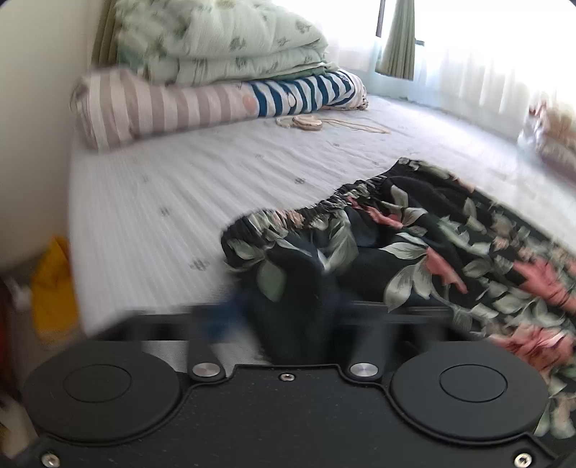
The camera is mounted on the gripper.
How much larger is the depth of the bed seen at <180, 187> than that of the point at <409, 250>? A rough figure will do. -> by 10 cm
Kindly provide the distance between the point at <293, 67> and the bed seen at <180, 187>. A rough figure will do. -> Roughly 50 cm.
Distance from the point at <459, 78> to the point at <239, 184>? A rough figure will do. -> roughly 160 cm
